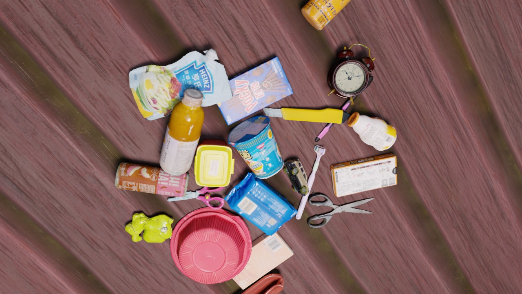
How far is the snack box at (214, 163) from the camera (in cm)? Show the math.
Edge pixels: (214, 139), (214, 187)
Physical size ≈ 10.1 cm
Size in the image = 187 - 139 = 48 px
Focal length ≈ 370 px
Depth = focal length * physical size / size in the image = 370 * 10.1 / 48 = 77.9 cm
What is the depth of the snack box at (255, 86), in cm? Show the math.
Edge pixels: (218, 107), (285, 74)
Physical size ≈ 15.7 cm
Size in the image = sqrt((285 - 218)^2 + (107 - 74)^2) = 75 px
Depth = focal length * physical size / size in the image = 370 * 15.7 / 75 = 77.5 cm
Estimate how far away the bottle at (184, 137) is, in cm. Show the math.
Edge pixels: (195, 89), (171, 175)
Physical size ≈ 17.9 cm
Size in the image = sqrt((195 - 171)^2 + (175 - 89)^2) = 89 px
Depth = focal length * physical size / size in the image = 370 * 17.9 / 89 = 74.4 cm
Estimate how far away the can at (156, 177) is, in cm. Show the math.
Edge pixels: (115, 174), (187, 185)
Physical size ≈ 15.6 cm
Size in the image = sqrt((187 - 115)^2 + (185 - 174)^2) = 73 px
Depth = focal length * physical size / size in the image = 370 * 15.6 / 73 = 79.1 cm
